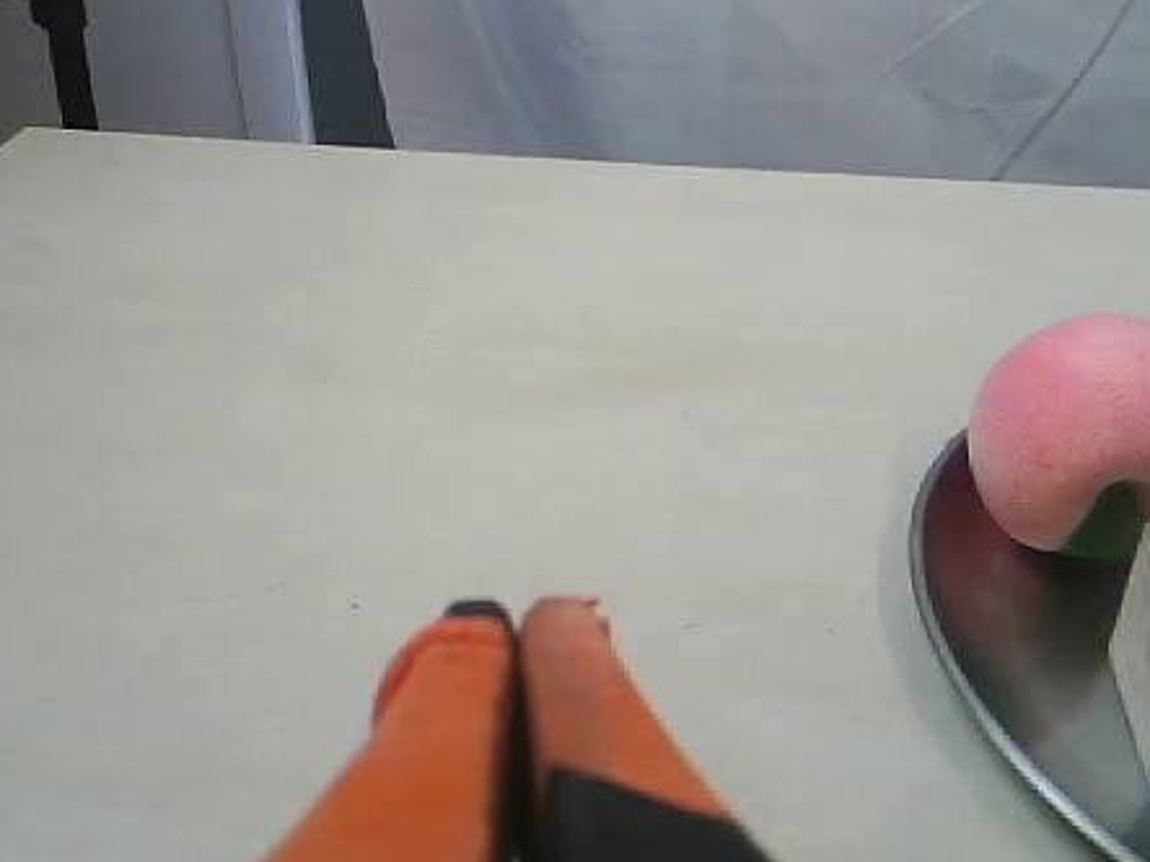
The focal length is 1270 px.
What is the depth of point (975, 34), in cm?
73.8
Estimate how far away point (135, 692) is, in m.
0.369
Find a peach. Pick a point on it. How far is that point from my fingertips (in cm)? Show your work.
Where the fingertips would meet: pixel (526, 691), depth ~ 12.0 cm
Peach: pixel (1109, 423), depth ~ 36.6 cm
Forward = object depth - fingertip depth = 36.6 - 12.0 = 24.6 cm
Right of the fingertips ~ 17.0 cm
Down from the fingertips ~ -1.1 cm
Straight-line distance = sqrt(forward**2 + right**2 + down**2) = sqrt(24.6**2 + 17.0**2 + (-1.1)**2) = 29.9 cm
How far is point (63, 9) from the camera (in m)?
0.785
